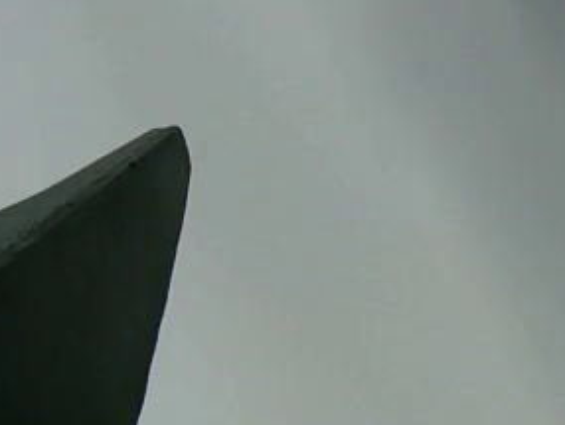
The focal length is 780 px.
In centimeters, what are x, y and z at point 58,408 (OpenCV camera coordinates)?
(-2.8, 2.4, 10.2)

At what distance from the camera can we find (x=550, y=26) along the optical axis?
0.742ft

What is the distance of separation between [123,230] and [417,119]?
0.536ft

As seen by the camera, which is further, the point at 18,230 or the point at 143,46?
the point at 143,46

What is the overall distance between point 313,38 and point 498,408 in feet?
0.494

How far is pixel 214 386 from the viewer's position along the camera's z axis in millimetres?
363

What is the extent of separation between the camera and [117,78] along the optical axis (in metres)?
0.346

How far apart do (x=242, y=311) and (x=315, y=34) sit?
12.6 centimetres

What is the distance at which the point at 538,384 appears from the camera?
0.861 feet

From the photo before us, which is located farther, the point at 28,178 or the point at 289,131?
the point at 28,178

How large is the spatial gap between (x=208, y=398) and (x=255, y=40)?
0.169 m

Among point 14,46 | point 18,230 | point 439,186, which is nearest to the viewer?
point 18,230

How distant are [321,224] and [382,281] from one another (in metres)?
0.033

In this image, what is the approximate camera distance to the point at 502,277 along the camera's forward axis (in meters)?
0.259

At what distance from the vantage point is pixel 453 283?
10.67 inches

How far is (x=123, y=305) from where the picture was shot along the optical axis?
119 millimetres

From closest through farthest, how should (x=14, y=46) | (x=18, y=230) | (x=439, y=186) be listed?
(x=18, y=230)
(x=439, y=186)
(x=14, y=46)

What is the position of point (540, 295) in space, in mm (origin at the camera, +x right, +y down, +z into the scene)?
(86, 29, 252)

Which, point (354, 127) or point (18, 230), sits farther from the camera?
point (354, 127)

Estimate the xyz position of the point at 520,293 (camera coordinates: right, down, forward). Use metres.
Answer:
(0.080, 0.028, 0.256)

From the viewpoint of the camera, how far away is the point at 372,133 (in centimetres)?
27.4

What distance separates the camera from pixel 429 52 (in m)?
0.252

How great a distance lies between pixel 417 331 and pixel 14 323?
0.699ft
